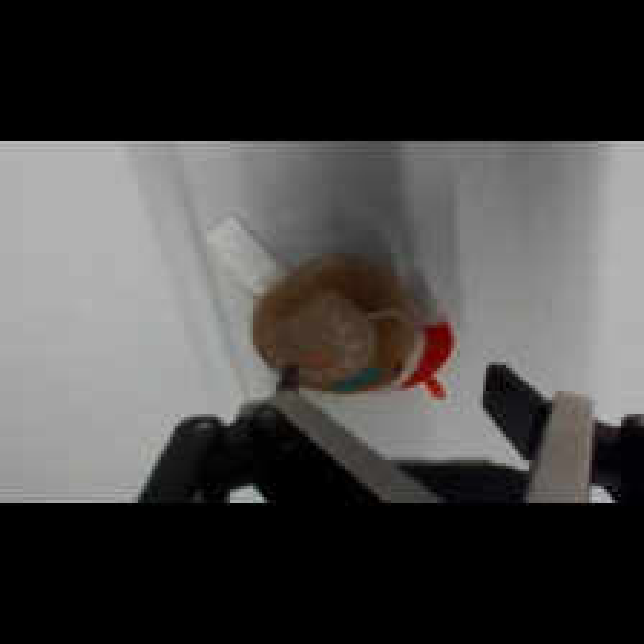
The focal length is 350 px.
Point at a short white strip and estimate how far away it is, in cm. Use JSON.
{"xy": [242, 257], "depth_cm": 26.7}
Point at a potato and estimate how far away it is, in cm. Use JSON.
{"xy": [334, 337], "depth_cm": 19.9}
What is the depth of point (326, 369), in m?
0.207
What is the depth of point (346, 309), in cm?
19.6
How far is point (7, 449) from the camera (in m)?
0.330
